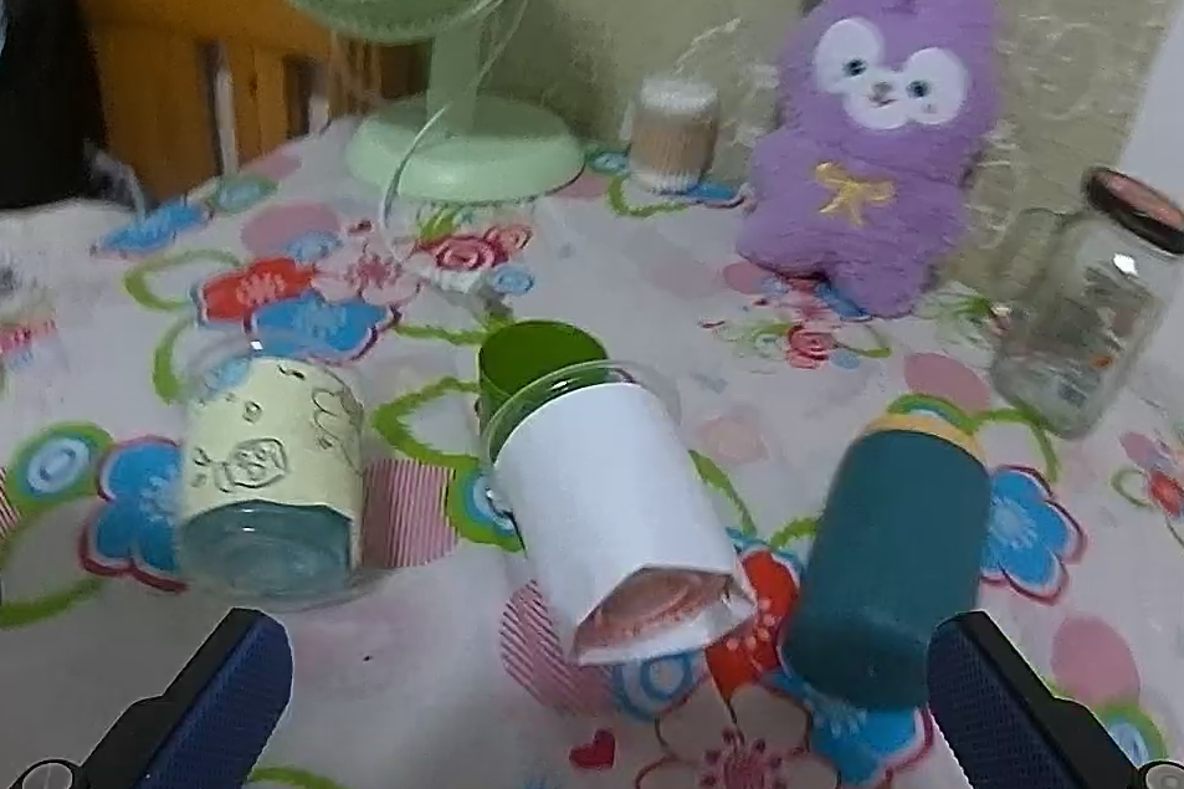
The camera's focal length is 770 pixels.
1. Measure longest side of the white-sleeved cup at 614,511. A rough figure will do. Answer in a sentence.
Measured along its longest side, the white-sleeved cup at 614,511 is about 4 inches.
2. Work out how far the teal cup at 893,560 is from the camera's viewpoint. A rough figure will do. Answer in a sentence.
Looking through the camera, the teal cup at 893,560 is about 9 inches away.
